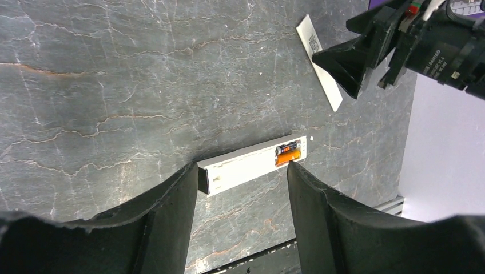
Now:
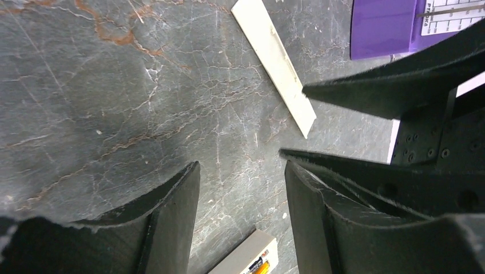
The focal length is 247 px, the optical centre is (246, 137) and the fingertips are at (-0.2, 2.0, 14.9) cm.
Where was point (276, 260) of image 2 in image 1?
[304, 153]
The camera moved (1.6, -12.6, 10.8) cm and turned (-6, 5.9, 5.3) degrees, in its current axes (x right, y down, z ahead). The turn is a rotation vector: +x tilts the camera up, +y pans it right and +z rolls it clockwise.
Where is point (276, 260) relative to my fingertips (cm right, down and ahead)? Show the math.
In image 1: (304, 153)
Lens distortion: small
Without the rotation = (304, 153) rotated by (6, -5.9, -5.3) degrees = (278, 123)
Parallax in y = 123 - 260 = -137 px
Pixels from centre = 123 - 137 = -14 px
Depth = (focal length * move down - pixels from centre * move ahead) / parallax = (247 * (-12.6) - (-14) * 10.8) / (-137) = (-3112.2 - (-151.2)) / (-137) = -2961 / (-137) = 21.6 cm
Right of the camera ≈ 2.7 cm
Down from the camera ≈ 10.9 cm
Offset = (right, down, depth) - fingertips = (2.7, 10.9, 21.6) - (-0.2, 2.0, 14.9) = (2.9, 8.9, 6.7) cm
Is that point where the fingertips would close? no
